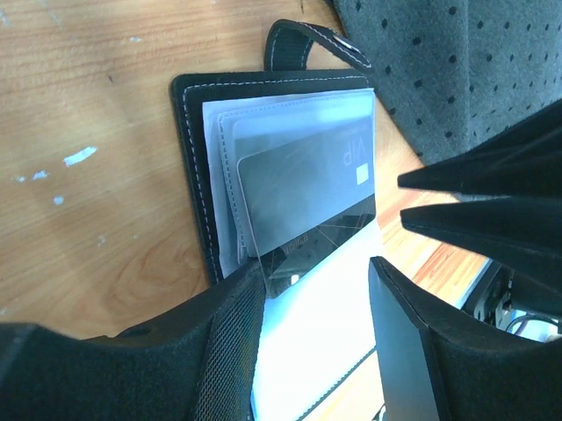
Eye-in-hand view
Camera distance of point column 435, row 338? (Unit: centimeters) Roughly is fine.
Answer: 7
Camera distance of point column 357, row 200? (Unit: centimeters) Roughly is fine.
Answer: 18
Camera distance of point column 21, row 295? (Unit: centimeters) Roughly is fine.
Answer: 10
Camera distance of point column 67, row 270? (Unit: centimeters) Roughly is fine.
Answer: 11
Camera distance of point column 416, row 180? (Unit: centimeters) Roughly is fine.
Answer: 14
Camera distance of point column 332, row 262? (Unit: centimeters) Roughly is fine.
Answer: 18
